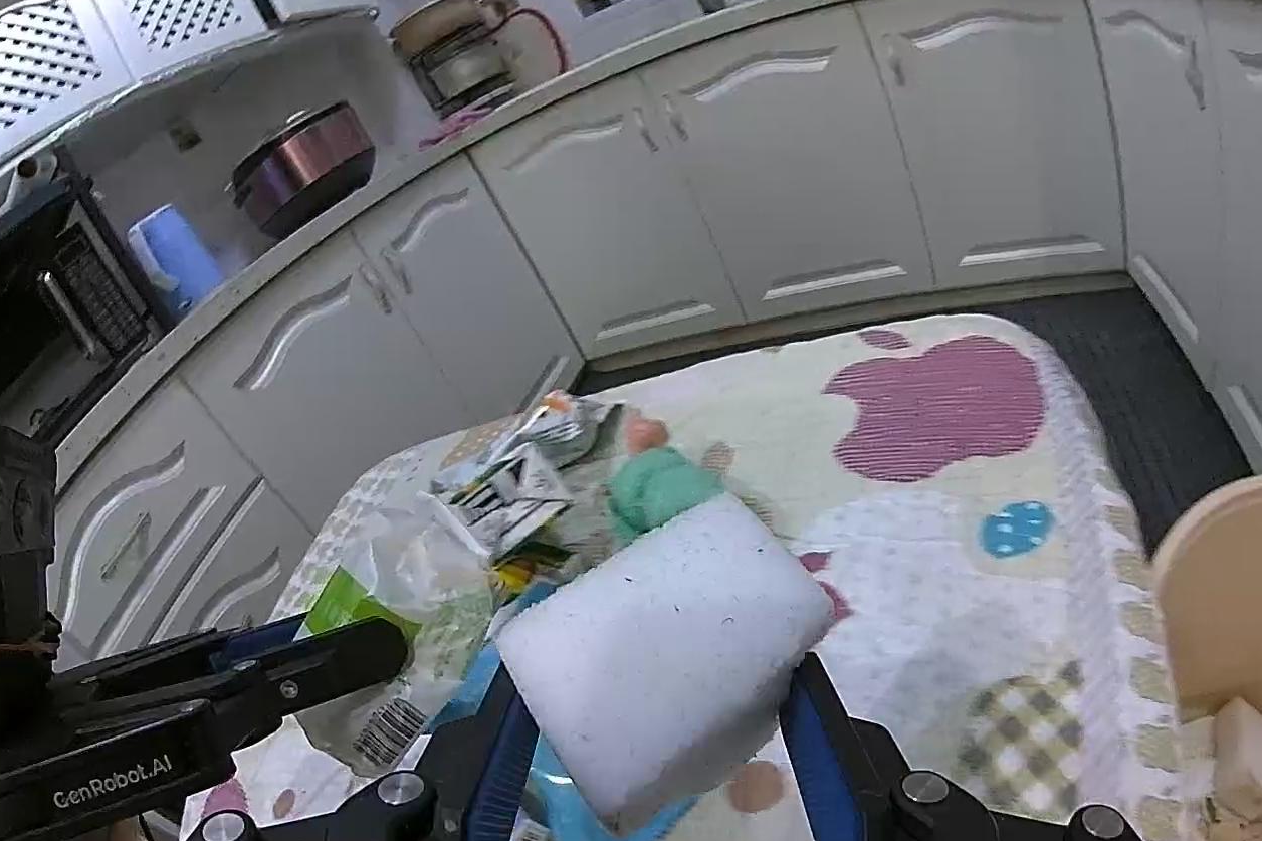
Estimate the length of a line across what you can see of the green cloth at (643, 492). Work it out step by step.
Physical size ≈ 4.6 cm
Edges: (610, 510), (697, 464)
Size in the image = √((697 - 610)² + (510 - 464)²) = 98 px
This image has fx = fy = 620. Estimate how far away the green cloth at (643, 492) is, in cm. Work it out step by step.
Depth = focal length × physical size / size in the image = 620 × 4.6 / 98 = 29.1 cm
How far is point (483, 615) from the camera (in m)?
0.179
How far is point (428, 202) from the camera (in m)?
1.130
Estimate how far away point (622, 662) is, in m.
0.102
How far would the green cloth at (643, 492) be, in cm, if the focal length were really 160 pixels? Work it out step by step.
Depth = focal length × physical size / size in the image = 160 × 4.6 / 98 = 7.5 cm
